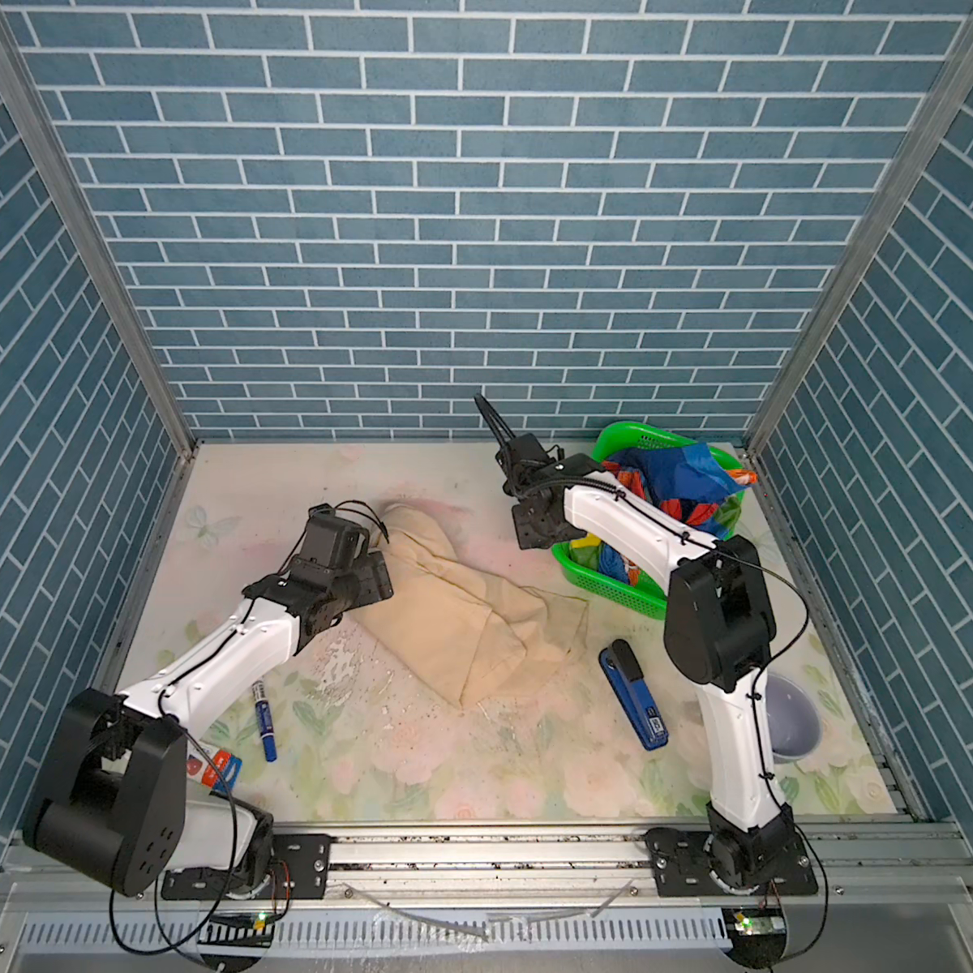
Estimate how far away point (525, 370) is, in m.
1.141
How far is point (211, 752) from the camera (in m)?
0.831
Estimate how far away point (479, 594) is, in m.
0.957
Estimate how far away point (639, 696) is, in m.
0.862
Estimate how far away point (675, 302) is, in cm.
103.3
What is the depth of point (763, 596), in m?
0.589
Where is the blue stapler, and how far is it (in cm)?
(623, 667), 88.0 cm
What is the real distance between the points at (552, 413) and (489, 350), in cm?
21.3
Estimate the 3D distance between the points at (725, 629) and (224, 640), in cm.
46.8
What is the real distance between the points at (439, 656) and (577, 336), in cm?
61.2
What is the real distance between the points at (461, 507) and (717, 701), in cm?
63.0
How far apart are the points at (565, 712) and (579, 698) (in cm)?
3.1
